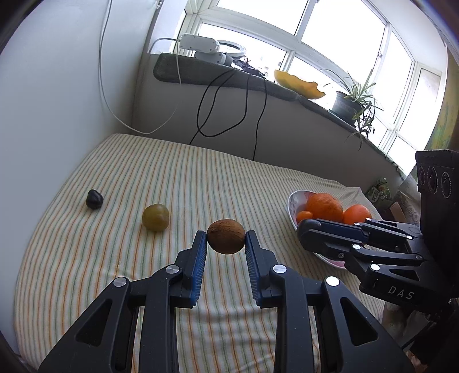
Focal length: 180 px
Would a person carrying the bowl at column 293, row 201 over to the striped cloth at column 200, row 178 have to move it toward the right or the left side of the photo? Left
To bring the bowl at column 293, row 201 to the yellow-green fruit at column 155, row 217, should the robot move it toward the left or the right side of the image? Left
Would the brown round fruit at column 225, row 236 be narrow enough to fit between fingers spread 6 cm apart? Yes
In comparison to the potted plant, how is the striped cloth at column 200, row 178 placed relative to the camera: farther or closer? Closer
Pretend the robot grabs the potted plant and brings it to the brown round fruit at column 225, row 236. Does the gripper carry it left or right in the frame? Left
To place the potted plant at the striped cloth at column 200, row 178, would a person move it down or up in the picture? Down
